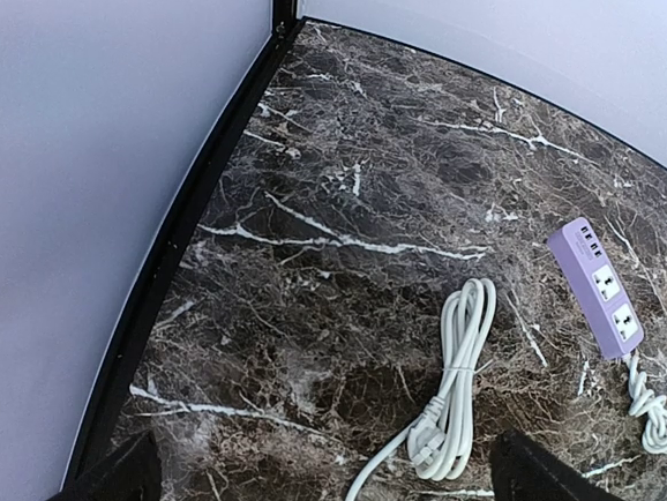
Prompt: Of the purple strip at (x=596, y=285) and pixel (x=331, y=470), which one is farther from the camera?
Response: My answer is the purple strip at (x=596, y=285).

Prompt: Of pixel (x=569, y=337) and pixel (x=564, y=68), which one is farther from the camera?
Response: My answer is pixel (x=564, y=68).

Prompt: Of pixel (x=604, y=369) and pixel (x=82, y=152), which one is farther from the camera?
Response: My answer is pixel (x=604, y=369).

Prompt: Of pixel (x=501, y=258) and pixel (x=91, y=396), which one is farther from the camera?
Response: My answer is pixel (x=501, y=258).

